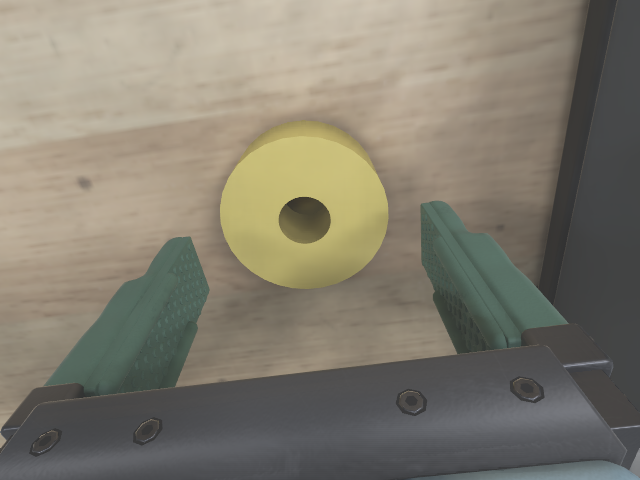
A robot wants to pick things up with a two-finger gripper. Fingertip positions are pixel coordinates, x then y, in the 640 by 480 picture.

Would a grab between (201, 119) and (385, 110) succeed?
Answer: No

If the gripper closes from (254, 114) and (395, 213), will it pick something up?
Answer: Yes

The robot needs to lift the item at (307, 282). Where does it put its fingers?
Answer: [[220, 180], [390, 193]]

